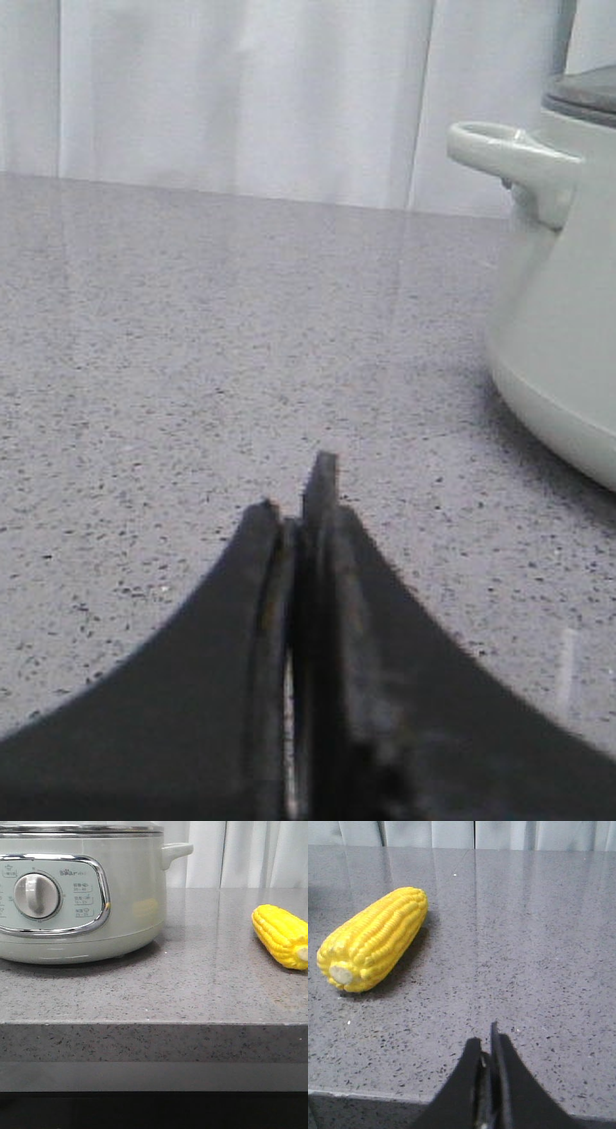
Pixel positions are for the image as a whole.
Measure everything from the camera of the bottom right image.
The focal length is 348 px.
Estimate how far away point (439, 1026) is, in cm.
23.8
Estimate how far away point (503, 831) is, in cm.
72.3
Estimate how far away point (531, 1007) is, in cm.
25.7
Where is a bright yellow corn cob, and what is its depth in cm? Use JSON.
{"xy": [374, 940], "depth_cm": 26.0}
